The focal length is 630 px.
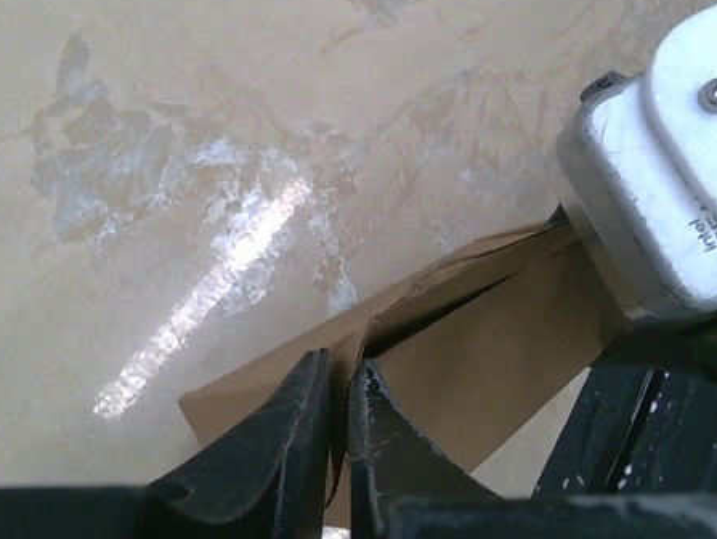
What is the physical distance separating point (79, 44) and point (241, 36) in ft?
0.28

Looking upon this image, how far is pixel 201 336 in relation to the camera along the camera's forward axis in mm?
303

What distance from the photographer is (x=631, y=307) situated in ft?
0.38

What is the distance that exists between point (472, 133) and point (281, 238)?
140mm

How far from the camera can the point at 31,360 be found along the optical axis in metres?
0.28

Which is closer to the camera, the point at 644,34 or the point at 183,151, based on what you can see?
the point at 183,151

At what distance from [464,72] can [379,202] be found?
0.375 feet

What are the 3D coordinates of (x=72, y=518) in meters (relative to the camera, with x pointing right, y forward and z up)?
(-0.015, 0.033, -0.013)

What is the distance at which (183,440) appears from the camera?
28.6cm

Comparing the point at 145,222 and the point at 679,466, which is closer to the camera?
the point at 145,222

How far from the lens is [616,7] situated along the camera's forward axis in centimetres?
45.7

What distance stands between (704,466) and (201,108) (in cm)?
34.6

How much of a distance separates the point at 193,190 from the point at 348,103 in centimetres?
10.6

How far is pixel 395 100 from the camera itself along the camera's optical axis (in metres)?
0.38

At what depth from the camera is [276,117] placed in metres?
0.35

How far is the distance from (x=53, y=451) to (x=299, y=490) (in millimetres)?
239

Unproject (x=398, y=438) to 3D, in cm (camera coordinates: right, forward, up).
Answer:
(0.6, 9.3, -2.5)

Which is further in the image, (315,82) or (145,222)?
(315,82)

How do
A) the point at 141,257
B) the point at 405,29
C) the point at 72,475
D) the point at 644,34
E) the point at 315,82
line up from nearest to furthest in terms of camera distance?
1. the point at 72,475
2. the point at 141,257
3. the point at 315,82
4. the point at 405,29
5. the point at 644,34

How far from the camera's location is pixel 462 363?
19.0 cm

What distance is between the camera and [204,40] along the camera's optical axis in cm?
35.3

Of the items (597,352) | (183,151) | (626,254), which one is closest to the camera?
(626,254)

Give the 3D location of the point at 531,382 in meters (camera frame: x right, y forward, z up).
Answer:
(0.060, 0.215, -0.039)
